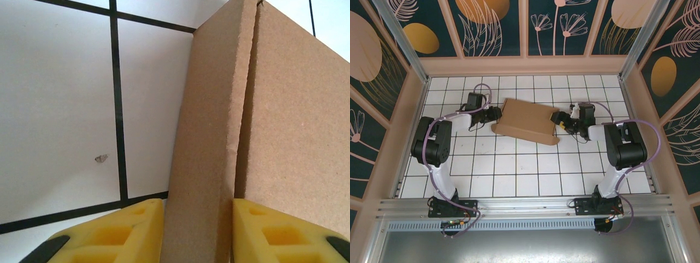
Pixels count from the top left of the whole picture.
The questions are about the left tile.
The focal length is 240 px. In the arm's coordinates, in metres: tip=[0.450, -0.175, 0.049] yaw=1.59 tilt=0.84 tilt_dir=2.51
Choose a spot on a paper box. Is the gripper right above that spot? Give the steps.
Paper box: pixel (302, 134)
Going straight down, the gripper lands at: (195, 211)
Gap right in the image ~ 0.057 m
Gap up in the image ~ 0.033 m
Image right, in the arm's axes = (cos(yaw), sin(yaw)) = (cos(1.59), sin(1.59)) = (-0.019, 1.000)
Image up, in the arm's axes = (-sin(yaw), cos(yaw)) = (-1.000, -0.019)
Move = gap right * image right + gap up * image up = 0.057 * (-0.019, 1.000) + 0.033 * (-1.000, -0.019) = (-0.034, 0.056) m
New position = tip + move = (0.450, -0.175) + (-0.034, 0.056) = (0.416, -0.119) m
Length of the move = sqrt((-0.034)**2 + 0.056**2) = 0.066 m
Lined up (within 0.02 m)? 0.066 >= 0.02, so no
